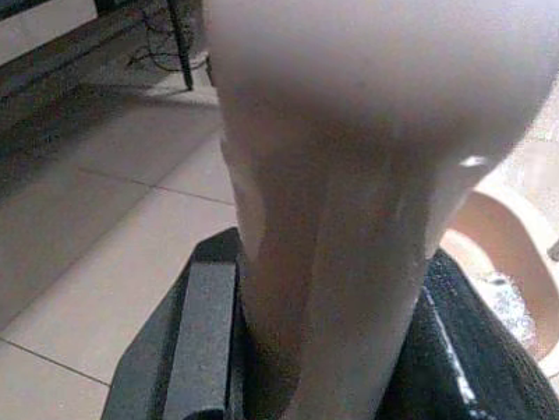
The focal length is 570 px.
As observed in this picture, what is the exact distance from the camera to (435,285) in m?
0.07

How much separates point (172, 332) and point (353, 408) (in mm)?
24

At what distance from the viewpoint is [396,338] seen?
6.4 cm

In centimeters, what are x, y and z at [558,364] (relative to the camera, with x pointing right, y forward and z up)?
(22.0, 46.0, -12.2)

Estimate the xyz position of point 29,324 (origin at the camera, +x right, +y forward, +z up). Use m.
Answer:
(-0.442, 1.001, -0.202)

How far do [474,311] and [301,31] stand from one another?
0.04 m

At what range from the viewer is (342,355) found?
0.06m

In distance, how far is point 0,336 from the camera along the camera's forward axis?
980 mm

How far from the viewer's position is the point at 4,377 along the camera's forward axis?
3.005 feet

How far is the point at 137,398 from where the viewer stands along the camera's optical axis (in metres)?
0.06

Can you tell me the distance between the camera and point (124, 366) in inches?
2.58

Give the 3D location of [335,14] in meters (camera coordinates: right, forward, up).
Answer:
(0.004, 0.045, 0.016)

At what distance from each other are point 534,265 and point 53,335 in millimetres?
784

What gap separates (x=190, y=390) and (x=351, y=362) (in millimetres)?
17

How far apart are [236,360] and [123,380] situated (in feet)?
0.04

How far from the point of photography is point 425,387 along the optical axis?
0.06 metres

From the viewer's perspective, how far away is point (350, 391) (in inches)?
2.62
